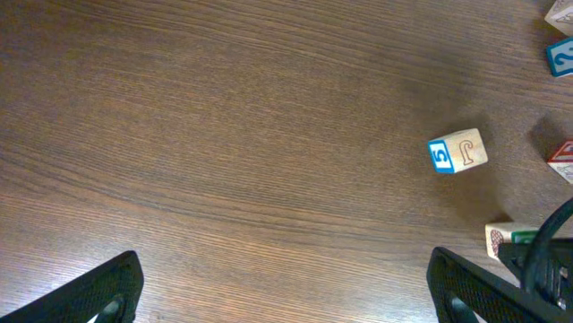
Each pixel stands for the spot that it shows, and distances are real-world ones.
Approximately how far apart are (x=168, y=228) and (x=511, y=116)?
0.337 metres

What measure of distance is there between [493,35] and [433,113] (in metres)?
0.096

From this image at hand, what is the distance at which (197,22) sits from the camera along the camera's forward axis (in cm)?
27.0

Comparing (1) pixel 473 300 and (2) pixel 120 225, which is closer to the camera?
(1) pixel 473 300

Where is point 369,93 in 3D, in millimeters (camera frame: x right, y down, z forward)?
(76, -64, 271)

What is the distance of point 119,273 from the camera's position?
3.28 inches

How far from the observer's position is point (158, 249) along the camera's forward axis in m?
0.264

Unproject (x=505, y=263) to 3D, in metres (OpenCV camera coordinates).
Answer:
(0.181, 0.084, 0.239)

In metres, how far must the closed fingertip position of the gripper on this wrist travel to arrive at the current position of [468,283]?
0.052

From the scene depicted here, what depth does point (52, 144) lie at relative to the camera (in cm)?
26.5

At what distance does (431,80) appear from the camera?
27.2 centimetres

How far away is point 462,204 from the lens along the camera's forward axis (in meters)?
0.269

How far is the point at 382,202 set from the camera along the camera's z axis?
0.880ft

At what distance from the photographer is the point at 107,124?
0.874 ft

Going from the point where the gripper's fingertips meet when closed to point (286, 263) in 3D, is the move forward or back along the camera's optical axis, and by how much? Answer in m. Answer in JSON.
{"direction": "forward", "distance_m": 0.170}

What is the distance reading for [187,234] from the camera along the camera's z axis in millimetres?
265

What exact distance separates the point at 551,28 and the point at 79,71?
447mm

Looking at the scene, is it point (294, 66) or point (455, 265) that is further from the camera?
point (294, 66)

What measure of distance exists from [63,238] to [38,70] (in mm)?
157

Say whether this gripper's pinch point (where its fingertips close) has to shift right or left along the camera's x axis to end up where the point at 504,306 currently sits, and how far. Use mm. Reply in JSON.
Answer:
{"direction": "right", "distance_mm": 49}

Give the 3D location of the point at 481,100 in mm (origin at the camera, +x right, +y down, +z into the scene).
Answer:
(183, -58, 272)

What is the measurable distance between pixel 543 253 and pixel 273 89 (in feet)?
0.793

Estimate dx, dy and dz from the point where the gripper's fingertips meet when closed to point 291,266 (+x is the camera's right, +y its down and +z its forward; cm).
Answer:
(0.5, 6.1, 17.0)

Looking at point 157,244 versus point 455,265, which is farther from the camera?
point 157,244

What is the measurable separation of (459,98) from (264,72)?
0.607ft
